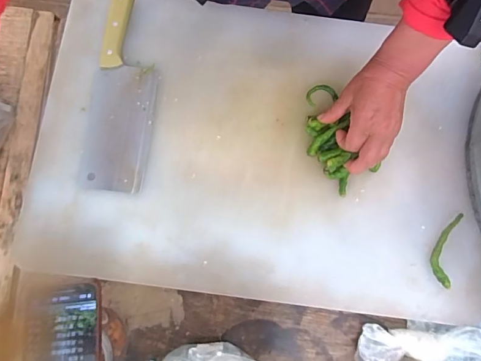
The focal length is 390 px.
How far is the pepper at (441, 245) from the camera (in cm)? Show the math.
Endpoints: (460, 213), (446, 289)
Physical size ≈ 9.9 cm
Size in pixels = sqrt((460 - 446)^2 + (289 - 213)^2) = 77 px
Distance from the camera = focal length * physical size / size in pixels = 390 * 9.9 / 77 = 50.1 cm
